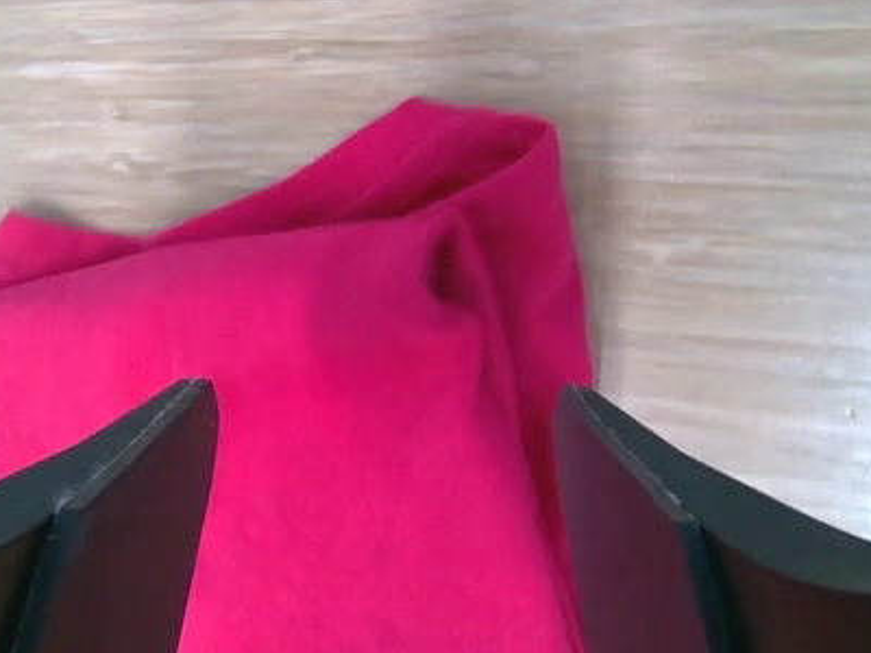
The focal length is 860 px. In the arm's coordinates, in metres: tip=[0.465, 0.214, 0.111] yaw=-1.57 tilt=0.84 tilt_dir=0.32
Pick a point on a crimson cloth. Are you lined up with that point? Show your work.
Crimson cloth: pixel (379, 310)
Where the gripper would land, going straight down: (461, 360)
Gap right in the picture ≈ -0.019 m
Gap up in the picture ≈ 0.012 m
Picture right, in the arm's axes = (cos(yaw), sin(yaw)) = (cos(-1.57), sin(-1.57)) = (0.001, -1.000)
Picture up, in the arm's axes = (-sin(yaw), cos(yaw)) = (1.000, 0.001)
Move = gap right × picture right + gap up × picture up = -0.019 × (0.001, -1.000) + 0.012 × (1.000, 0.001) = (0.012, 0.019) m
Goal = tip + move = (0.465, 0.214) + (0.012, 0.019) = (0.477, 0.233) m
Distance to move = √(0.012² + 0.019²) = 0.022 m
Lined up (within 0.02 m)? 0.022 ≥ 0.02, so no
